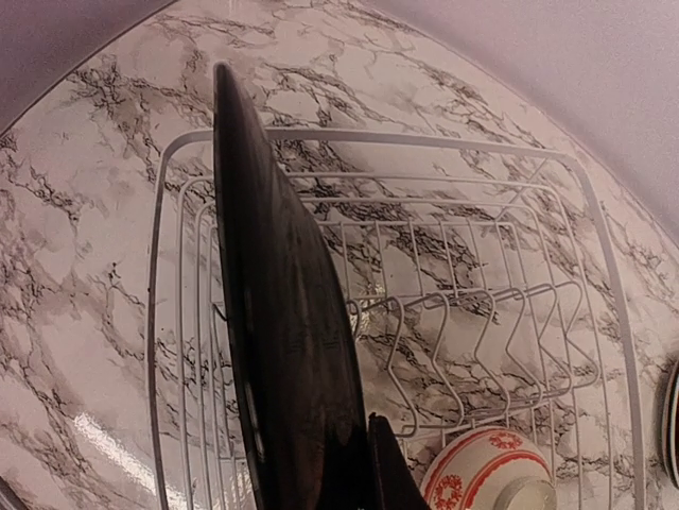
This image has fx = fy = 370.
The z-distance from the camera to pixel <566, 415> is 0.283 metres.
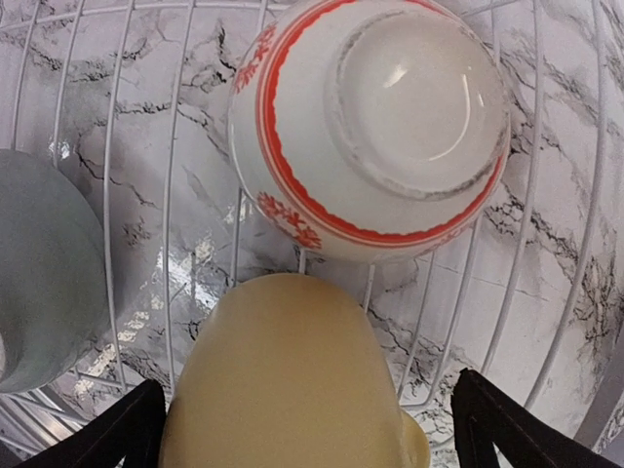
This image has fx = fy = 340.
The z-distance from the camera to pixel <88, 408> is 0.177 metres.
